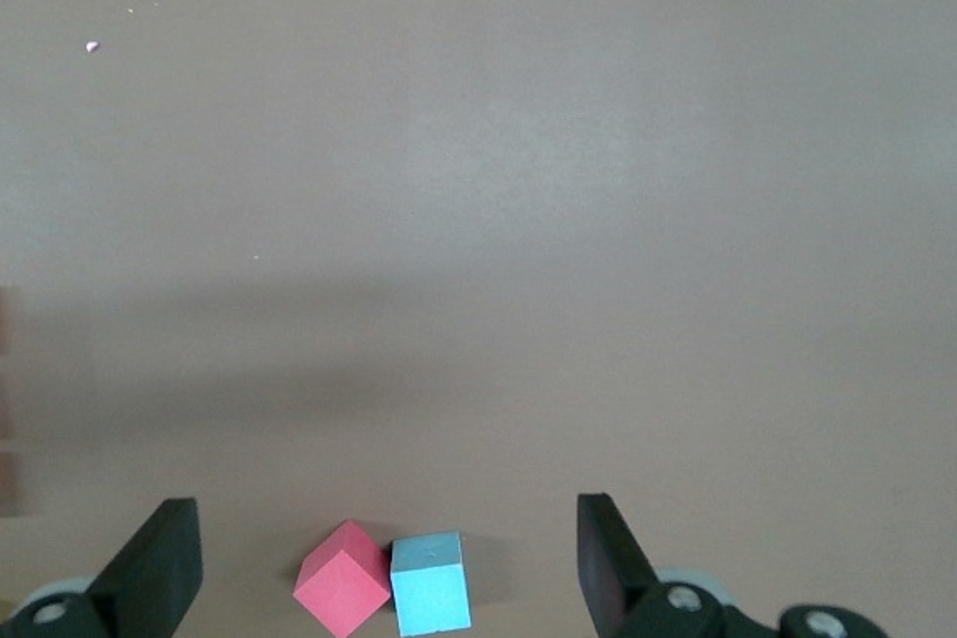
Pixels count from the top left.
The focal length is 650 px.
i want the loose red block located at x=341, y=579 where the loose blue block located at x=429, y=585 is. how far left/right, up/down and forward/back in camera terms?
Right: 7.4 centimeters, then down: 0.8 centimeters, then forward: 0.5 centimeters.
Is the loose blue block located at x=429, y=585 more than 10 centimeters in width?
Nope.
